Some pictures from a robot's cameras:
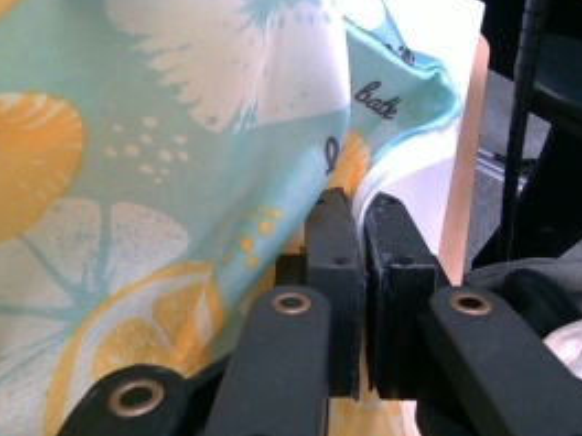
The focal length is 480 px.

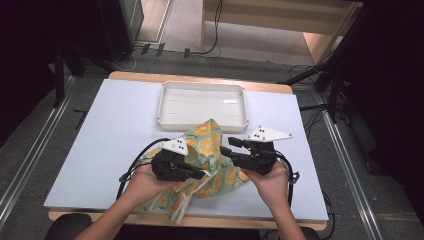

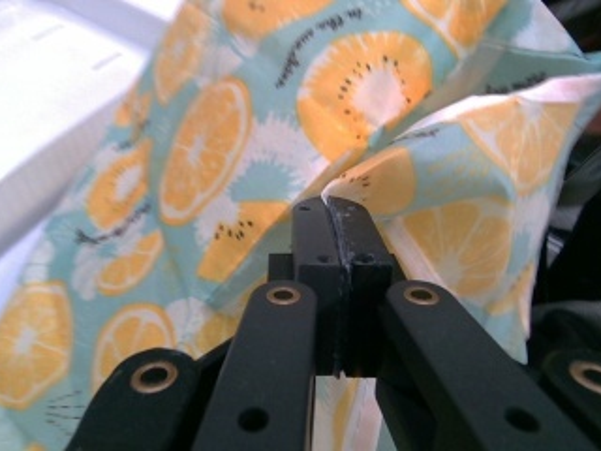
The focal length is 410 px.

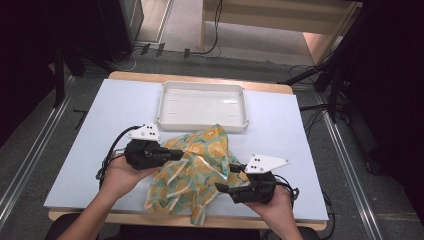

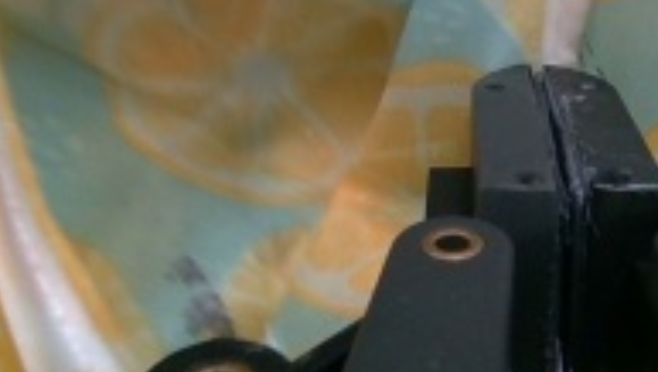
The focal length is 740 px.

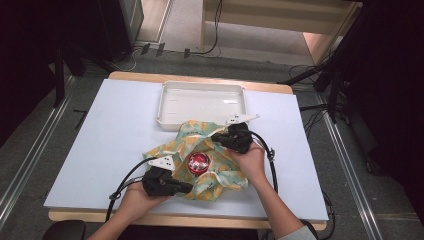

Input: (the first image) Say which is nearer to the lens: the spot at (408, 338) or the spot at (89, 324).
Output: spot at (408, 338)
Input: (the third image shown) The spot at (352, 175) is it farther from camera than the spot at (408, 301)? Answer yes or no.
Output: Yes
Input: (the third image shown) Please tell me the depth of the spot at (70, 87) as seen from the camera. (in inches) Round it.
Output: 12
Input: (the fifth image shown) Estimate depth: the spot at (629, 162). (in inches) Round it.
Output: 3
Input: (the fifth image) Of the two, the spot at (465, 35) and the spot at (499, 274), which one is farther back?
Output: spot at (465, 35)
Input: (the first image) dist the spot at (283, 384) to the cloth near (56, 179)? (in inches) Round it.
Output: 3
